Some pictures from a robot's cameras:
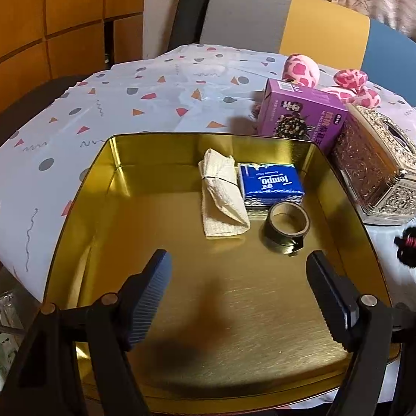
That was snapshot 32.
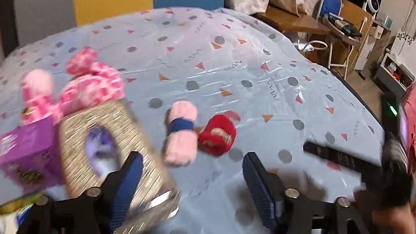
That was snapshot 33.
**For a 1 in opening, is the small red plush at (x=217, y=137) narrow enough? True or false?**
false

